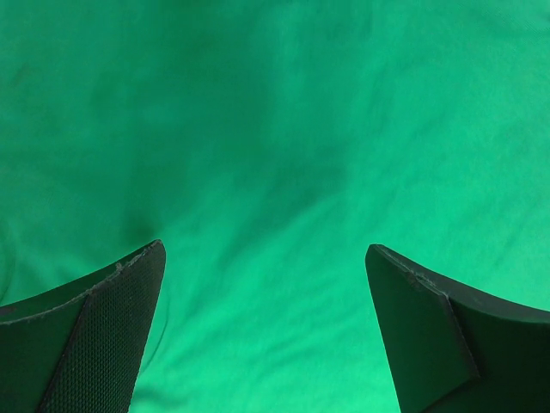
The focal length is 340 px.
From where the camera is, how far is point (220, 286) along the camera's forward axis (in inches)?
7.72

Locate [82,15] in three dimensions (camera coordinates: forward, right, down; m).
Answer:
(0.126, -0.073, -0.073)

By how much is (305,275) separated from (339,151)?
0.261 ft

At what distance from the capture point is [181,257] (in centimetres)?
18.1

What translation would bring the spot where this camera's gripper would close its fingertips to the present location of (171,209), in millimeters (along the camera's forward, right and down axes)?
(19, -49, -18)

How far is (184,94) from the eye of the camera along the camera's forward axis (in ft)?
0.476

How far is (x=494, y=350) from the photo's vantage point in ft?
0.215

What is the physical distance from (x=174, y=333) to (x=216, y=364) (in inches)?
1.59

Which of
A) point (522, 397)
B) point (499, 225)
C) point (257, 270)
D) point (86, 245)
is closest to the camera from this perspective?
point (522, 397)

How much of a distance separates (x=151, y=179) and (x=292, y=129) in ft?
0.234

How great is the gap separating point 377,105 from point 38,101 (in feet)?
0.499

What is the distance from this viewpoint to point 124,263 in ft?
0.375

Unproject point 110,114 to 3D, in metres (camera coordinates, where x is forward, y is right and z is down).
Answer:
(0.142, -0.070, -0.040)

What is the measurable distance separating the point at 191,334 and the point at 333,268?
0.096 m

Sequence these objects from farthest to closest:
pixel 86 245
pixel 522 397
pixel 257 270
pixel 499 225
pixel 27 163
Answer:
1. pixel 499 225
2. pixel 257 270
3. pixel 86 245
4. pixel 27 163
5. pixel 522 397

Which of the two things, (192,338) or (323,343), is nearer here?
(192,338)

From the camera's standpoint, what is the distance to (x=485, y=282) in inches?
10.12

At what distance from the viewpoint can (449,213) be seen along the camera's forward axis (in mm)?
216

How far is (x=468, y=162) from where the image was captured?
0.660ft

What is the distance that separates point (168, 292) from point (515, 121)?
0.737 feet

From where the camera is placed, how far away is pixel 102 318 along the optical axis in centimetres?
9.2

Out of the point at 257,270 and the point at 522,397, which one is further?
the point at 257,270

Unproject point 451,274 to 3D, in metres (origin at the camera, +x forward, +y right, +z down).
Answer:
(0.243, 0.128, 0.048)

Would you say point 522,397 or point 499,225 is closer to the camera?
point 522,397

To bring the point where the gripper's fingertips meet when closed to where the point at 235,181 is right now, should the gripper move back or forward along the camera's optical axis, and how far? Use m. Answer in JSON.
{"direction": "forward", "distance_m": 0.021}

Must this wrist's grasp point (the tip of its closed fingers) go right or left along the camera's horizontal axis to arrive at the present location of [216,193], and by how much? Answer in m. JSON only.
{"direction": "left", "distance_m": 0.026}

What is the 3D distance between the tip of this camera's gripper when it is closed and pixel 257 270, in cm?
5.2
